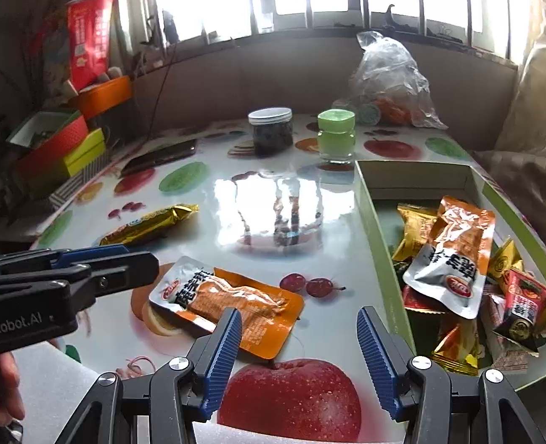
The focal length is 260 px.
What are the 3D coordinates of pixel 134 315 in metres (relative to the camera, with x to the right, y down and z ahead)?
(-0.119, 0.074, 0.185)

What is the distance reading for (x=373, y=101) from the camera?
45.7 cm

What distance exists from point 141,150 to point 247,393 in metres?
0.607

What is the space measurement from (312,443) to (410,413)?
2.91 inches

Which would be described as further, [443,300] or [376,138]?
[376,138]

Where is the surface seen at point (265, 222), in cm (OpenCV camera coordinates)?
(-0.8, 0.0, 25.6)

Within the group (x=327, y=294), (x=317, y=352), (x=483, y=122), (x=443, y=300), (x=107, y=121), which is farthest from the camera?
(x=107, y=121)

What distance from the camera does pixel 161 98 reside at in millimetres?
642

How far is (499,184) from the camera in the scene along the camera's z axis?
42.5 centimetres

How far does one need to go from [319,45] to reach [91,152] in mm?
611

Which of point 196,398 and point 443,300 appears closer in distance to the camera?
point 196,398

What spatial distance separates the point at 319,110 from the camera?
0.603 meters

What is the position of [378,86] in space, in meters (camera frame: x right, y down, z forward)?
(0.198, -0.271, 0.426)

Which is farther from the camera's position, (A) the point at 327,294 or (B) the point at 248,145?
(B) the point at 248,145

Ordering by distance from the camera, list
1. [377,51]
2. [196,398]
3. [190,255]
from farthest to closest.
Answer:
[377,51], [190,255], [196,398]

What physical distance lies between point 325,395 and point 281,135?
0.364 m

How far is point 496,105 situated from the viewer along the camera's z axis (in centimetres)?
44.9

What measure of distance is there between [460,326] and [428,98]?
442 millimetres

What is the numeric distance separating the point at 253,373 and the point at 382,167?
0.234 meters

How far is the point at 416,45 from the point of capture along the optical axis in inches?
17.84

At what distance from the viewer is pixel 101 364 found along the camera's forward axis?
0.487 ft

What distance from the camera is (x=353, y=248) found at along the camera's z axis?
210 millimetres

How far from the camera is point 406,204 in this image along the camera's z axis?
231mm
